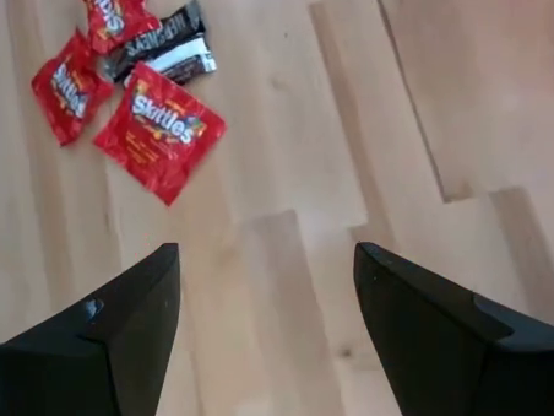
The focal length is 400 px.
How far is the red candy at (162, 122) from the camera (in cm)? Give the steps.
Physical size ≈ 7.1 cm
Opposite edges: (128, 169), (186, 91)
Apparent size = sqrt((186 - 128)^2 + (169 - 91)^2) = 97 px
Distance from the camera = focal length * physical size / apparent size = 400 * 7.1 / 97 = 29.3 cm
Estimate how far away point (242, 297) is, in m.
0.26
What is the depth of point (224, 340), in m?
0.27
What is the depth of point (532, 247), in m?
0.22
